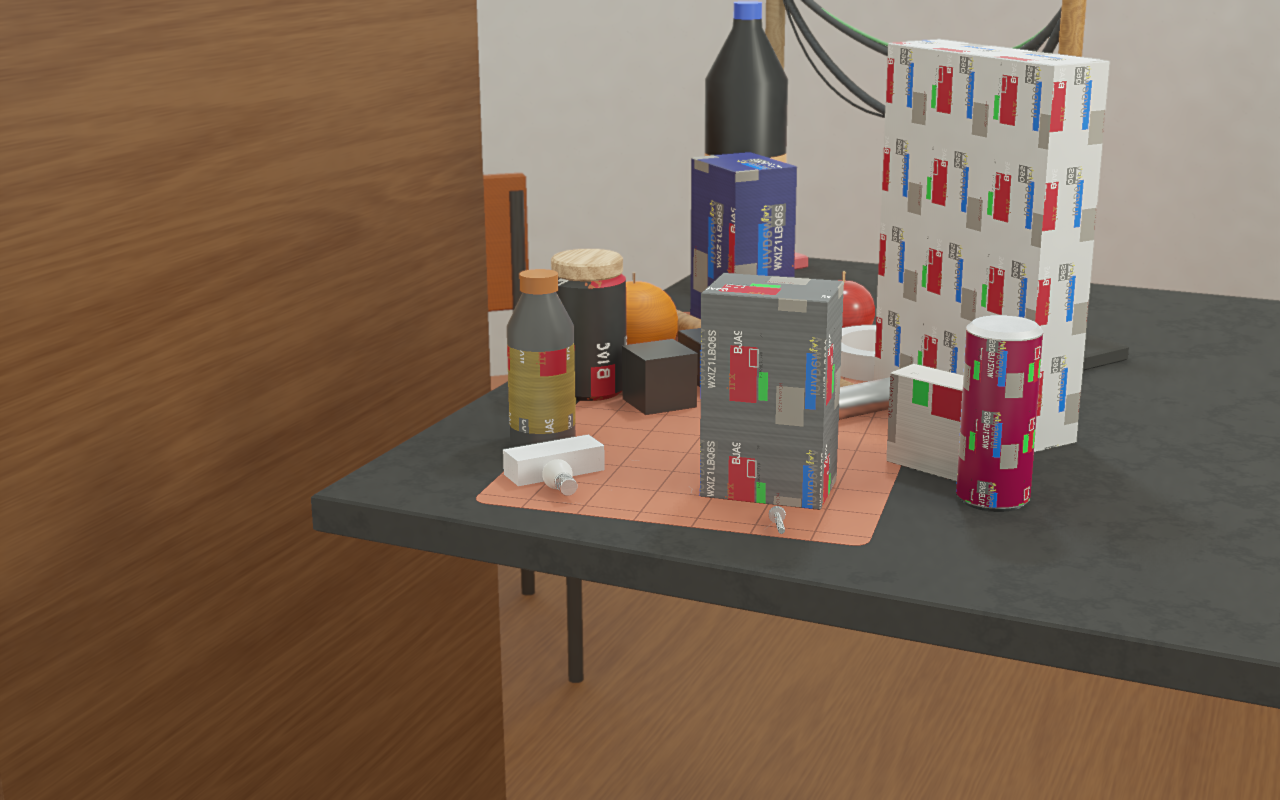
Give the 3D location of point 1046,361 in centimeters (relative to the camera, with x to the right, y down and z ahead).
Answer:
(31.7, -3.0, 122.3)

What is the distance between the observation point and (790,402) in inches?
43.86

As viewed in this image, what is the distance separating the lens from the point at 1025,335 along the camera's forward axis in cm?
108.7

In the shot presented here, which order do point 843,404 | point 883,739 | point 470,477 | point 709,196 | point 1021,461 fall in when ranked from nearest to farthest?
point 1021,461
point 470,477
point 843,404
point 709,196
point 883,739

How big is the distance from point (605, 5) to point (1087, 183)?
282.5 centimetres

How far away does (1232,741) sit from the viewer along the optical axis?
2.612m

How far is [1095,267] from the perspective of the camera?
450.7 centimetres

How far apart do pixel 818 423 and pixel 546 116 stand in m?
2.909

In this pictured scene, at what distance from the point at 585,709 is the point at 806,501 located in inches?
65.76

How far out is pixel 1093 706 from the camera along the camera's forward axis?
107.26 inches

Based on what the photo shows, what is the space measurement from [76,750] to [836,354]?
0.838m

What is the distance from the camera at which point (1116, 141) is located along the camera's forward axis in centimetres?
440.3

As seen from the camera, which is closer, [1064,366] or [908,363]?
[1064,366]

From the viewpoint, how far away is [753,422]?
1.127 metres

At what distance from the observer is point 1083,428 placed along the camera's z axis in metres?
1.299

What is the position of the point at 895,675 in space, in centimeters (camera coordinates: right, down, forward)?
(46.1, 49.7, 283.4)

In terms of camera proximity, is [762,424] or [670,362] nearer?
[762,424]
